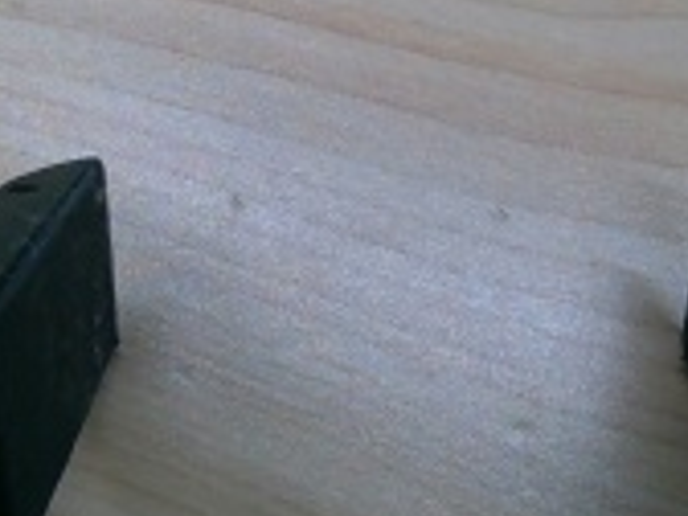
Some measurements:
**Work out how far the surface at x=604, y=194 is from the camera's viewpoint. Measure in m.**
That's 0.114 meters.

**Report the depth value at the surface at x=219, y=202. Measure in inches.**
Depth: 4.4 inches.

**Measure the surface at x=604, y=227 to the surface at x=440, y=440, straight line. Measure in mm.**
About 34 millimeters apart.

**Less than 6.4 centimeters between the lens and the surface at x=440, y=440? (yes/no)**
no

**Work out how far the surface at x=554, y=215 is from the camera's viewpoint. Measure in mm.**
About 112 millimeters from the camera.

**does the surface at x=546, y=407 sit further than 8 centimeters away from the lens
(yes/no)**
yes

